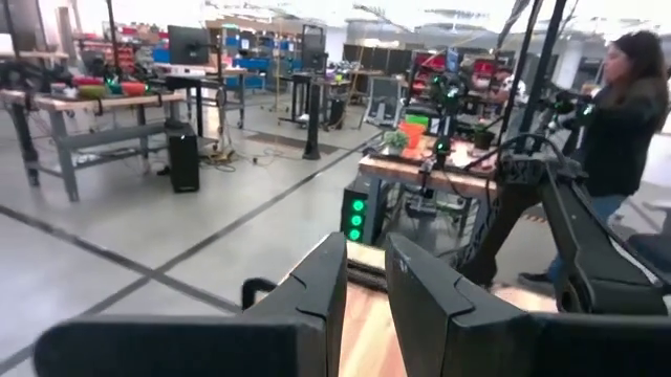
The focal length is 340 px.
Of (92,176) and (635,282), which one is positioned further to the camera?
(92,176)

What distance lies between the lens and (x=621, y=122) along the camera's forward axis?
1574 mm

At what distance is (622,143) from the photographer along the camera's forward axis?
1.62 metres

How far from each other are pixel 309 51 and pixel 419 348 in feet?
18.99

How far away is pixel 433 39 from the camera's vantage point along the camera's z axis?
16.749ft

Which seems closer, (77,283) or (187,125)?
(77,283)

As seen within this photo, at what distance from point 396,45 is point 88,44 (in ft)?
13.91

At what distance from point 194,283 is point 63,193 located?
2.04m

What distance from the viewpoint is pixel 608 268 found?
323 mm

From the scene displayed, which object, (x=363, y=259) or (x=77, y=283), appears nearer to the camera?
(x=363, y=259)

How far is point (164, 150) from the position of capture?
405.9 cm

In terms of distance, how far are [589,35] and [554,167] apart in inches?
213.83

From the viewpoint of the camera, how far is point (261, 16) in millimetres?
5422

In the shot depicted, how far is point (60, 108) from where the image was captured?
2.76m

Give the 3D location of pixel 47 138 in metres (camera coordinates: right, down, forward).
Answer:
(-3.028, -0.548, 3.504)

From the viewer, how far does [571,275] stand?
334 mm

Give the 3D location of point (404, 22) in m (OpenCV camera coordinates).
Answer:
(1.009, -2.558, 5.115)
